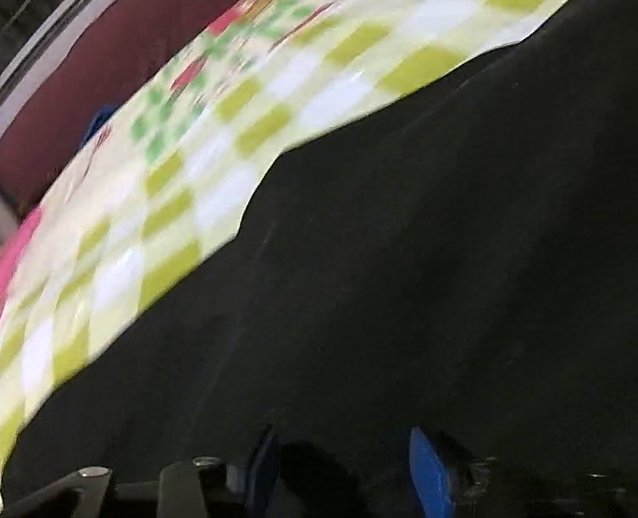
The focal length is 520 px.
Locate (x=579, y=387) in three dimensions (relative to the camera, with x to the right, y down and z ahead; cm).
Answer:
(7.1, 3.4, 12.4)

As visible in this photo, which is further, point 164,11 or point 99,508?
point 164,11

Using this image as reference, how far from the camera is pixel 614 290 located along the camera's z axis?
12.8 centimetres

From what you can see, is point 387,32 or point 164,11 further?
point 164,11

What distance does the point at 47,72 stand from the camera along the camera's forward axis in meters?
2.072

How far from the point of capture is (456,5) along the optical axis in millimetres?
364

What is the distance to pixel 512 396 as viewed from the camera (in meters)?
0.134

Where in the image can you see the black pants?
(543, 218)

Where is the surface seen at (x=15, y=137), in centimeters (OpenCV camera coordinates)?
(-136.0, -57.7, 198.2)

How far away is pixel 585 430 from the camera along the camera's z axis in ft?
0.384

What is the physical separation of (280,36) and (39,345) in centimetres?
43.8

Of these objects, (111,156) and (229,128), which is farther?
(111,156)

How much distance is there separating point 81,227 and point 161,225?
10.93 inches

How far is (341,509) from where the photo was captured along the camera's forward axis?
13.9cm

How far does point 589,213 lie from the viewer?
0.136 metres

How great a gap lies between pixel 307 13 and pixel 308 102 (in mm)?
276

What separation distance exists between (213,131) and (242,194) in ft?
0.569

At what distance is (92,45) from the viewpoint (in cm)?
194.9
